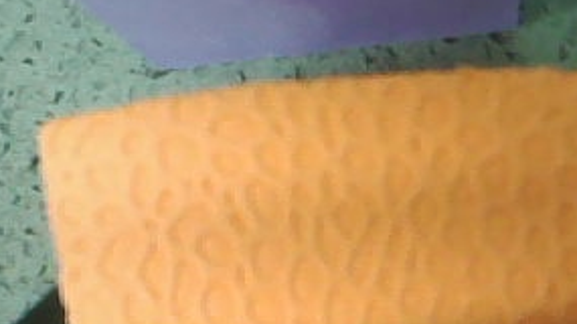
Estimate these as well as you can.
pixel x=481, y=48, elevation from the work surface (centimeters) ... 0.0
